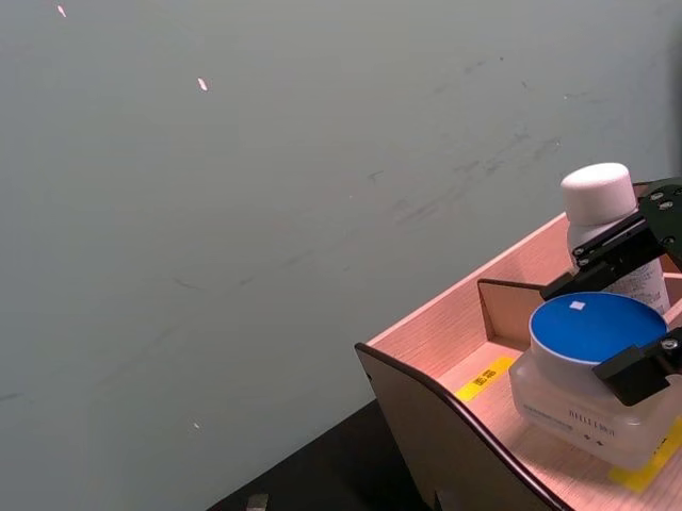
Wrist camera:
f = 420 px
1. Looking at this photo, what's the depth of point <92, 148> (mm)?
Around 340 millimetres.
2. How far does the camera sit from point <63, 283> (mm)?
345 millimetres.
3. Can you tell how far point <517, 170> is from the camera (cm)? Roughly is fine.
About 50 centimetres from the camera.
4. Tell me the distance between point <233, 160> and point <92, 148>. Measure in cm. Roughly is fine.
Roughly 11 centimetres.
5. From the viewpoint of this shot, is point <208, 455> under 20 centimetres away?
no
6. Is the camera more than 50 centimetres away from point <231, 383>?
no
